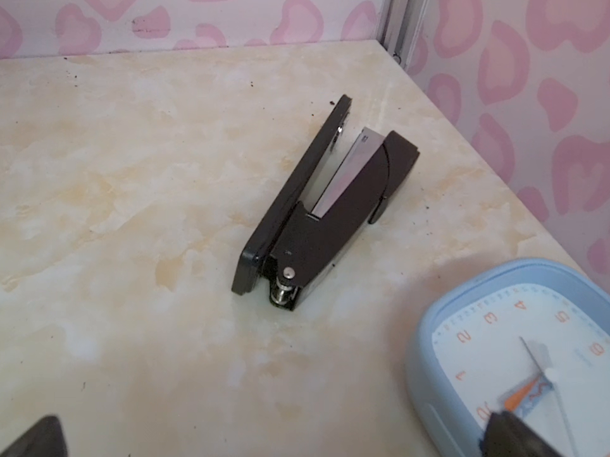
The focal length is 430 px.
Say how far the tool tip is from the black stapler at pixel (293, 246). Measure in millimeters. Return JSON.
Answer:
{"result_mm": 126}
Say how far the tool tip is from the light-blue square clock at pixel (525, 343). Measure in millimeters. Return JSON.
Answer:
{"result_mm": 131}
